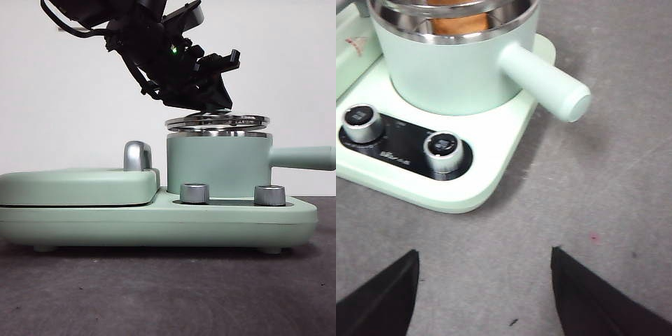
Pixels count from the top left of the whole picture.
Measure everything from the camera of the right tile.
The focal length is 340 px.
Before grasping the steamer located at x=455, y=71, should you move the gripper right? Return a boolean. false
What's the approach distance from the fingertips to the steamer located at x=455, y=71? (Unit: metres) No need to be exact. 0.20 m
